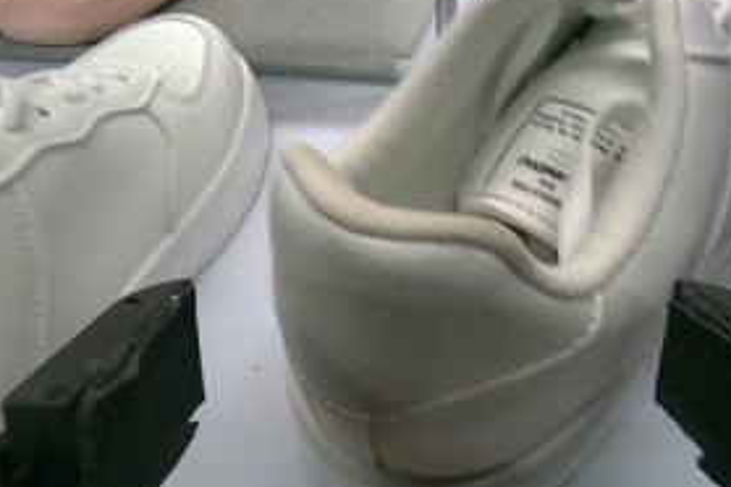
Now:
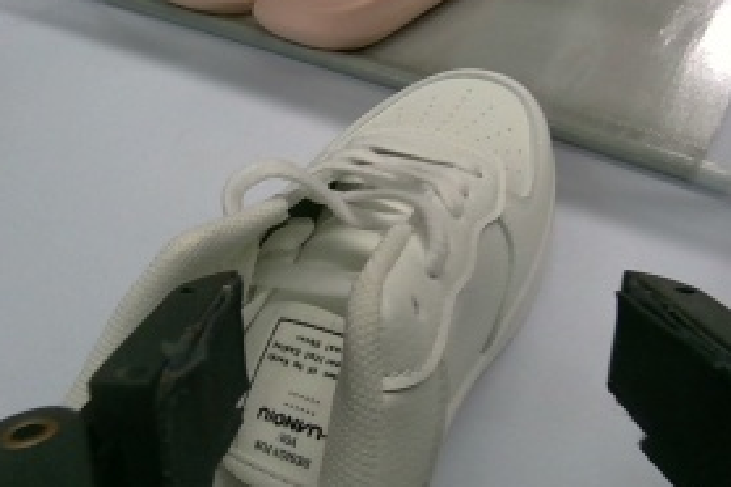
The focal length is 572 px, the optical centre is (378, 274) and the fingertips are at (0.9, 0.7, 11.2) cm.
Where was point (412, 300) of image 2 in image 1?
out of view
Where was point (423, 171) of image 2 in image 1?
[49, 75]
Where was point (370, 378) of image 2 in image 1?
out of view
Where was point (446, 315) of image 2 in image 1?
[23, 157]
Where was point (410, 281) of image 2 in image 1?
out of view
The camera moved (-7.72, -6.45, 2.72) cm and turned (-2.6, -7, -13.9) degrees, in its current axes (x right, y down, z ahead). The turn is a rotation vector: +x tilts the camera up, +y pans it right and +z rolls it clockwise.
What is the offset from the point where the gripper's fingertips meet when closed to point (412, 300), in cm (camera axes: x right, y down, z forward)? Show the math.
In image 1: out of view, so can't triangulate
Depth ≈ 11.8 cm
Right of the camera = (x - centre x) · depth / focal length = (412 - 378) · 11.8 / 572 = 0.7 cm
Down from the camera = (y - centre y) · depth / focal length = (300 - 274) · 11.8 / 572 = 0.5 cm
From the fingertips = (right, down, depth) - fingertips = (0.7, 0.5, 11.8) - (0.9, 0.7, 11.2) = (-0.2, -0.2, 0.6) cm
Between the fingers? maybe
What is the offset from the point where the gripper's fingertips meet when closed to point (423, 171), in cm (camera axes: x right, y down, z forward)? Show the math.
In image 1: (49, 75)
Lens distortion: small
Corrected for the turn = (49, 75) rotated by (2.6, 7, 13.9) degrees = (187, -6)
Parallax in x = 187 - 423 = -236 px
Pixels from centre = 187 - 378 = -191 px
Depth = (focal length · move right - pixels from centre · move ahead) / parallax = (572 · (-7.72) - (-191) · 2.72) / (-236) = (-4415.84 - (-519.52)) / (-236) = -3896.32 / (-236) = 16.5 cm
Right of the camera = (x - centre x) · depth / focal length = (423 - 378) · 16.5 / 572 = 1.3 cm
Down from the camera = (y - centre y) · depth / focal length = (171 - 274) · 16.5 / 572 = -3.0 cm
From the fingertips = (right, down, depth) - fingertips = (1.3, -3.0, 16.5) - (0.9, 0.7, 11.2) = (0.4, -3.7, 5.3) cm
Between the fingers? no
